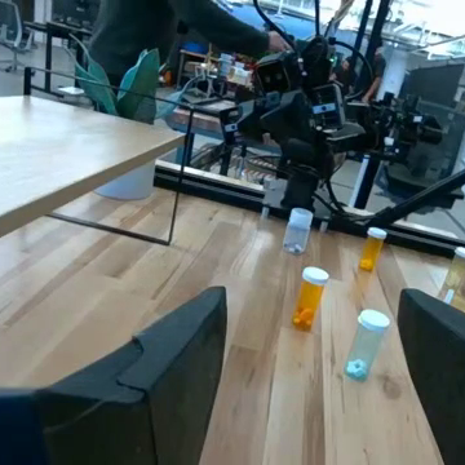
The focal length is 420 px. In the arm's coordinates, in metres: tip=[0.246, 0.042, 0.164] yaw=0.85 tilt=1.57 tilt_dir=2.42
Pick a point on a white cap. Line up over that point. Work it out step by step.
White cap: at (373, 320)
Spot straight below the gripper: below the picture
Error right in the picture ~ 0.097 m
Error up in the picture ~ 0.224 m
Picture right, in the arm's axes = (cos(yaw), sin(yaw)) = (cos(0.85), sin(0.85)) = (0.660, 0.751)
Picture up, in the arm's axes = (-sin(yaw), cos(yaw)) = (-0.751, 0.660)
Move = error right * picture right + error up * picture up = 0.097 * (0.660, 0.751) + 0.224 * (-0.751, 0.660) = (-0.104, 0.221) m
New position = tip + move = (0.246, 0.042) + (-0.104, 0.221) = (0.142, 0.263) m
Length of the move = sqrt((-0.104)**2 + 0.221**2) = 0.244 m
Lined up to begin with (within 0.02 m)? 0.244 >= 0.02, so no
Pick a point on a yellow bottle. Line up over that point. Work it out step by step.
Yellow bottle: at (315, 277)
Spot straight below the gripper: below the picture
Error right in the picture ~ 0.049 m
Error up in the picture ~ 0.294 m
Picture right, in the arm's axes = (cos(yaw), sin(yaw)) = (cos(0.85), sin(0.85)) = (0.660, 0.751)
Picture up, in the arm's axes = (-sin(yaw), cos(yaw)) = (-0.751, 0.660)
Move = error right * picture right + error up * picture up = 0.049 * (0.660, 0.751) + 0.294 * (-0.751, 0.660) = (-0.188, 0.231) m
New position = tip + move = (0.246, 0.042) + (-0.188, 0.231) = (0.058, 0.273) m
Length of the move = sqrt((-0.188)**2 + 0.231**2) = 0.298 m
Lined up to begin with (within 0.02 m)? 0.298 >= 0.02, so no
